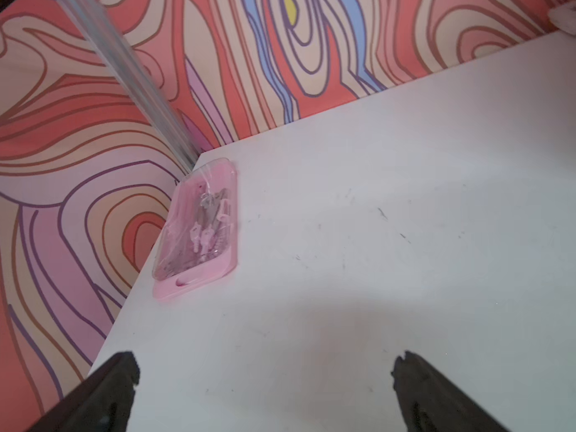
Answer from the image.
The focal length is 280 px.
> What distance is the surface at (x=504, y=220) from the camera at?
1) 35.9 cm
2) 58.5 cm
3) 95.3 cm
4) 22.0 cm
4
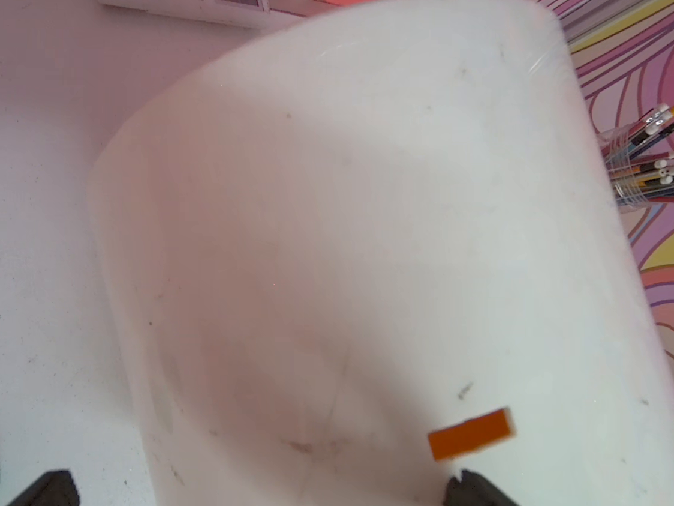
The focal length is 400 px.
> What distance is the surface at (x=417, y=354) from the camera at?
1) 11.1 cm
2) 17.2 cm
1
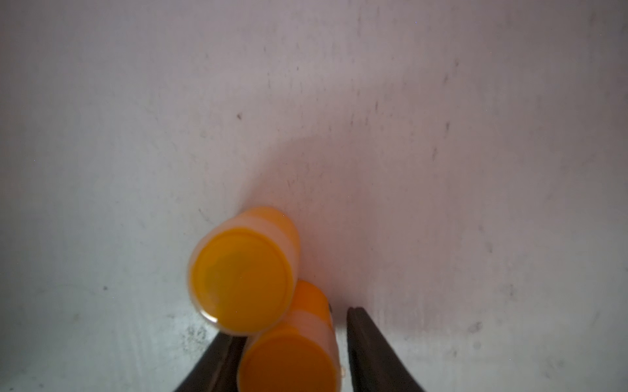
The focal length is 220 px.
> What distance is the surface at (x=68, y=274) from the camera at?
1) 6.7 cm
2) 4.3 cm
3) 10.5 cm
3
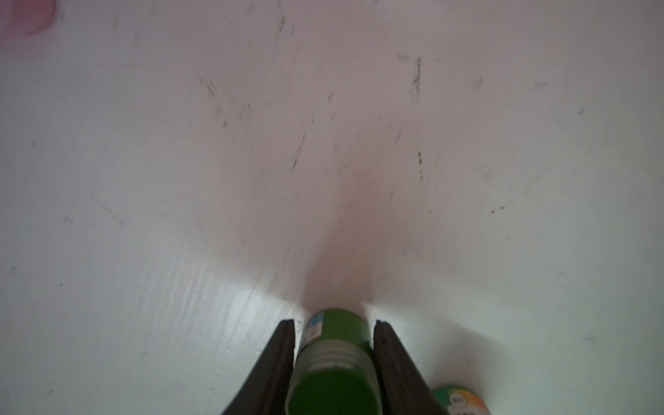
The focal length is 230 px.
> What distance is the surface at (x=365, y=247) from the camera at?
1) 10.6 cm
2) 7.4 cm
1
